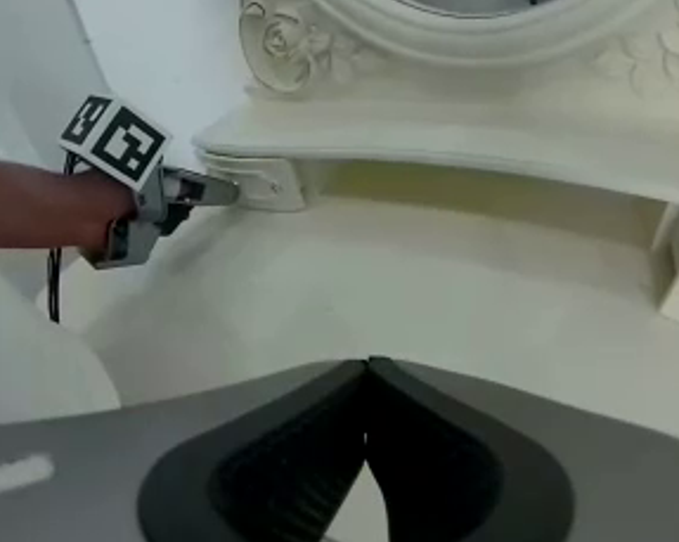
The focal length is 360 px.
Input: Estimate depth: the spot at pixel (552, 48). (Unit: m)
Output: 0.272 meters.
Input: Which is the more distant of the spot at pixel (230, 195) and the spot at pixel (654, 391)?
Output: The spot at pixel (230, 195).
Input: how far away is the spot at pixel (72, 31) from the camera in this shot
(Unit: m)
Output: 0.765 meters.
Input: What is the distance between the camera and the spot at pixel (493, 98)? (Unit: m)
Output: 0.344 meters.
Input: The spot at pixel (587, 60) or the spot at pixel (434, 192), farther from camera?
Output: The spot at pixel (434, 192).
